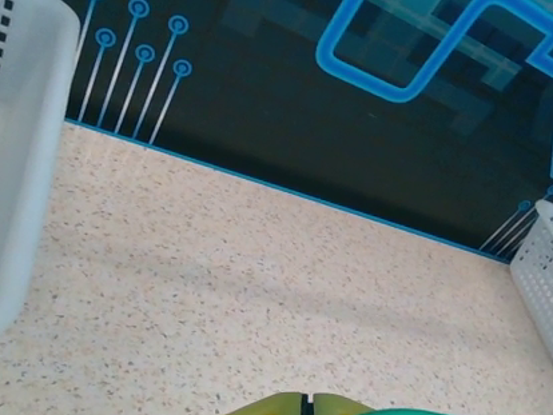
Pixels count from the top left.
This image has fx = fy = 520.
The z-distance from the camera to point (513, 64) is 55.8 cm.
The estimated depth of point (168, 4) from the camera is 47.6 cm.
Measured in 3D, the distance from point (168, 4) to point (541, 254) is 54.3 cm.
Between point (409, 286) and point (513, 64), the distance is 27.0 cm.
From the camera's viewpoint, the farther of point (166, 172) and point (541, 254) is point (541, 254).
